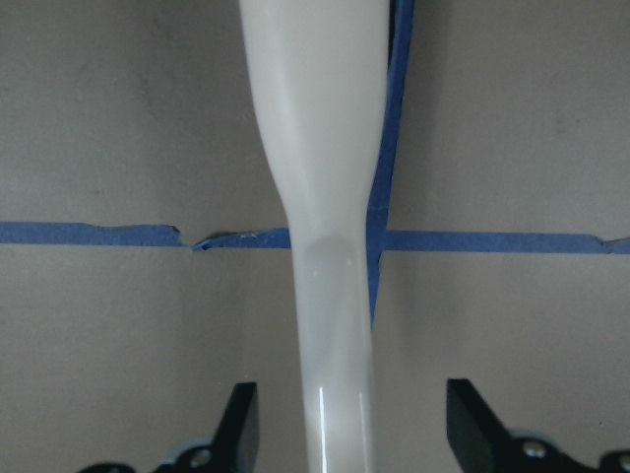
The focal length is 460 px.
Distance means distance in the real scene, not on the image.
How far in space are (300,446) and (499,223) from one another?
15.8cm

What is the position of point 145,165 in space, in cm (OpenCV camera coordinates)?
(-6.7, -2.8, 17.8)

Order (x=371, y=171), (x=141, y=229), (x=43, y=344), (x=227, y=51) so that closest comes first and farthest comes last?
(x=371, y=171) < (x=227, y=51) < (x=141, y=229) < (x=43, y=344)

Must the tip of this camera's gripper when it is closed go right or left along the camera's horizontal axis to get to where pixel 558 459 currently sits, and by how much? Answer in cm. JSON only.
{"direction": "right", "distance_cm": 4.3}

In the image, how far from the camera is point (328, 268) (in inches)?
5.37

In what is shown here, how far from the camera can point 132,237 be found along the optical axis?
7.48 inches

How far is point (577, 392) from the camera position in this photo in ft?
0.81

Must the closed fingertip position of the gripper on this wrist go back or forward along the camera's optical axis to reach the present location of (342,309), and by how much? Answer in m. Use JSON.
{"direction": "back", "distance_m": 0.023}

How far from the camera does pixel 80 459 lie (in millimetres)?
241

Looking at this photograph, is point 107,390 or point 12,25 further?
point 107,390

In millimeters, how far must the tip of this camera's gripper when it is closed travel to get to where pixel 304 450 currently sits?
110

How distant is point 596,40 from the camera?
170 millimetres

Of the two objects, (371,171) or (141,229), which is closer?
(371,171)

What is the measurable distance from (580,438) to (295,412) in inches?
6.57

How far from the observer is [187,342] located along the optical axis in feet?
0.70

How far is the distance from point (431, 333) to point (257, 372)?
3.44 inches

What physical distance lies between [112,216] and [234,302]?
63mm

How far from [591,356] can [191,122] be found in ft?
0.74

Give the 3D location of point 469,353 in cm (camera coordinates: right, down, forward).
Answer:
(7.7, 5.8, 22.9)

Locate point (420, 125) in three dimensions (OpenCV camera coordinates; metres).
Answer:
(0.041, -0.044, 0.178)

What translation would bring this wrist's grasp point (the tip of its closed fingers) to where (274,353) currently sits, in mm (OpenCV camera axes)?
(-33, -2, 60)

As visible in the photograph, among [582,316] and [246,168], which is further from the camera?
[582,316]

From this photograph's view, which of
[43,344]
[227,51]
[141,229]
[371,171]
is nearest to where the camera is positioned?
[371,171]

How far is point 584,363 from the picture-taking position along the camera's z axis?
238mm

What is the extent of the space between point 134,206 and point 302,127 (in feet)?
0.30

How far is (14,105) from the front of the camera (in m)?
0.17

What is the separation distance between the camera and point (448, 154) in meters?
0.18
